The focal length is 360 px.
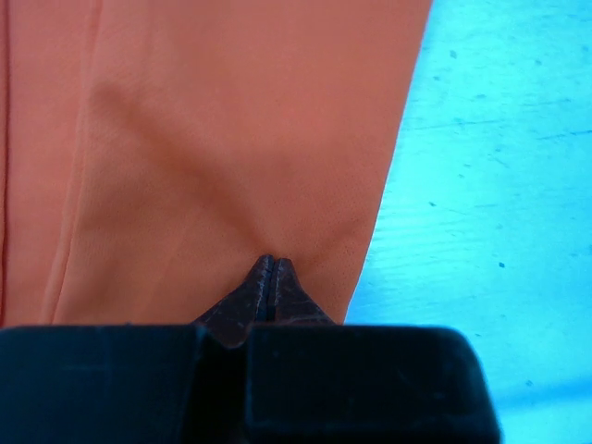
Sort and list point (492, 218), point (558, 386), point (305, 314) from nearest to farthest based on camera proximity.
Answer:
1. point (305, 314)
2. point (492, 218)
3. point (558, 386)

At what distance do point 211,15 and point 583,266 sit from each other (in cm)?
18.6

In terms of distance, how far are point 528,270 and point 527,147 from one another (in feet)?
0.176

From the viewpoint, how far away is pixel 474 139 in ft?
0.475

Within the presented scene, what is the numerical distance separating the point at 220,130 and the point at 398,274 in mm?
93

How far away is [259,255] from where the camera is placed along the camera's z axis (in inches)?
5.67

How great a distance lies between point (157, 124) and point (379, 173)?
8.5cm

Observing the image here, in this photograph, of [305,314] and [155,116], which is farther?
[155,116]

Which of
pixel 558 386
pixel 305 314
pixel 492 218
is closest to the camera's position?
pixel 305 314

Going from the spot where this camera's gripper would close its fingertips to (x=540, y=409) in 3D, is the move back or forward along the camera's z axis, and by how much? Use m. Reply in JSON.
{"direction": "forward", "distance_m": 0.026}

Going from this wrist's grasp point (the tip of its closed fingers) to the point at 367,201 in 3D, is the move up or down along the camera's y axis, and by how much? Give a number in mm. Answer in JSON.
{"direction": "up", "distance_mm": 26}

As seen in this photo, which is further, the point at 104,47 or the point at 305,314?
the point at 104,47

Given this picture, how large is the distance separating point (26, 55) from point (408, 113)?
14.1cm

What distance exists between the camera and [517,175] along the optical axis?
149 millimetres

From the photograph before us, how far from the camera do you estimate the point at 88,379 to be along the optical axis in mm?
32

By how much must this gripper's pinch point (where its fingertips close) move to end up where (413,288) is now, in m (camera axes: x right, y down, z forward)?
(0.060, 0.010, 0.008)

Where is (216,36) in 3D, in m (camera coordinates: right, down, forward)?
(-0.025, -0.066, 0.127)

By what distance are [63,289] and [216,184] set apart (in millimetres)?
72

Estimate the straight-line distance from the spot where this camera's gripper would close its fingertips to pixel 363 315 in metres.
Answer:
0.045

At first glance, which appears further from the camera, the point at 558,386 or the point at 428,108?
the point at 558,386

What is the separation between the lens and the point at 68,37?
0.127 meters

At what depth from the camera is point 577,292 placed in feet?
0.533

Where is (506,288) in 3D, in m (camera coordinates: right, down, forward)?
(0.097, 0.028, 0.160)

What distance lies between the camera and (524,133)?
146mm

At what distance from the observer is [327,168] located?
139 millimetres

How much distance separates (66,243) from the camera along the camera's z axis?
13.8 centimetres

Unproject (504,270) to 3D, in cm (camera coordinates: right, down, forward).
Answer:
(9.5, 2.0, 15.8)
